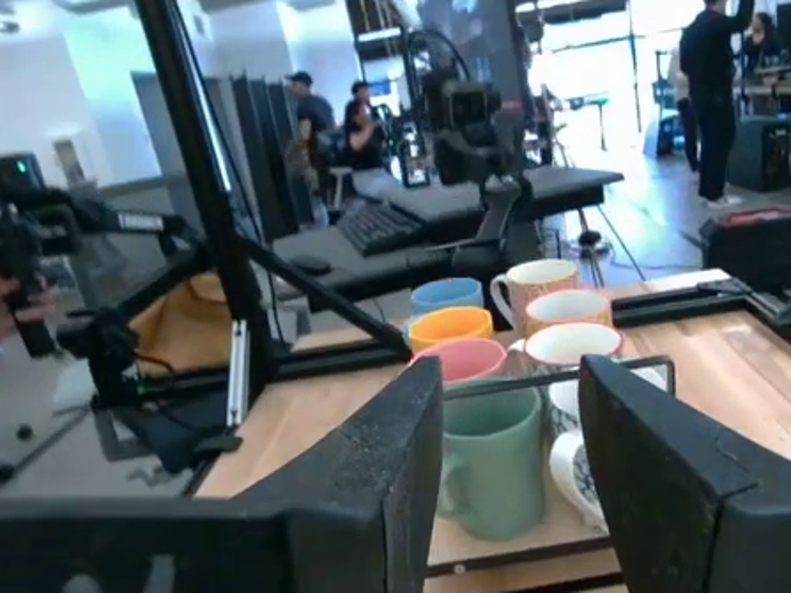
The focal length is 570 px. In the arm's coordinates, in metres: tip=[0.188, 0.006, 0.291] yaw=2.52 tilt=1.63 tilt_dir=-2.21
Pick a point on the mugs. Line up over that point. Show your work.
Mugs: at (494, 443)
Going straight down, the gripper lands: below the image
Offset right in the image ≈ -0.013 m
Offset up in the image ≈ 0.247 m
Image right, in the arm's axes = (cos(yaw), sin(yaw)) = (cos(2.52), sin(2.52)) = (-0.813, 0.582)
Image up, in the arm's axes = (-sin(yaw), cos(yaw)) = (-0.582, -0.813)
Move = offset right * image right + offset up * image up = -0.013 * (-0.813, 0.582) + 0.247 * (-0.582, -0.813) = (-0.133, -0.208) m
Goal = tip + move = (0.188, 0.006) + (-0.133, -0.208) = (0.055, -0.202) m
Distance to move = sqrt((-0.133)^2 + (-0.208)^2) = 0.247 m
Already lined up (within 0.02 m)? 0.247 >= 0.02, so no
